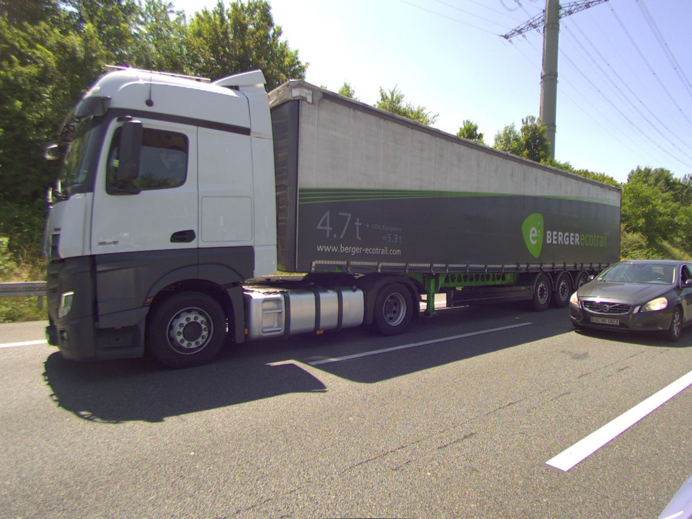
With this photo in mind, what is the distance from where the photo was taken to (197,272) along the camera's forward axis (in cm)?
566

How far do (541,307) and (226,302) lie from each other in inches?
348

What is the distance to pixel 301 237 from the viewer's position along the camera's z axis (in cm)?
668

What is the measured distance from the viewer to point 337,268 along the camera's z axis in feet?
22.9

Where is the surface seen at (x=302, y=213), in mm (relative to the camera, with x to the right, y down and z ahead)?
(-666, -676, 6638)

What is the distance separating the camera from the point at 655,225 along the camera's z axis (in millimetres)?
49682

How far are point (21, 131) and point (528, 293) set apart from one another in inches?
640

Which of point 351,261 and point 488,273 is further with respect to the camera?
point 488,273

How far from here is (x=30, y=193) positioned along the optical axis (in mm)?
14334

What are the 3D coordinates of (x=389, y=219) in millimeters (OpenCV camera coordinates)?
(780, -692, 7693)

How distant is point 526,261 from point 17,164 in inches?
622

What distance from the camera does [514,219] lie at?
1034cm

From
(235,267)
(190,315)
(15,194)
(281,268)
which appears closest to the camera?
(190,315)

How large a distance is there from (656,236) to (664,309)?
51.3 meters

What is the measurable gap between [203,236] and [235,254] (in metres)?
0.51

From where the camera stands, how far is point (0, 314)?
957cm

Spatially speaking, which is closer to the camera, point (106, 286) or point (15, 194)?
point (106, 286)

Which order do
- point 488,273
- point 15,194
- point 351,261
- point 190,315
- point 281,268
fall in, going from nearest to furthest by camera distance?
1. point 190,315
2. point 281,268
3. point 351,261
4. point 488,273
5. point 15,194

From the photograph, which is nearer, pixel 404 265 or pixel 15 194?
pixel 404 265

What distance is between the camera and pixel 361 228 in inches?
287

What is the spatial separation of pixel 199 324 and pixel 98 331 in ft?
3.68

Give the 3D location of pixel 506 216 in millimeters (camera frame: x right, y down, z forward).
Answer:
(3866, -1005, 10147)

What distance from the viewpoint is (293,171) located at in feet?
22.3
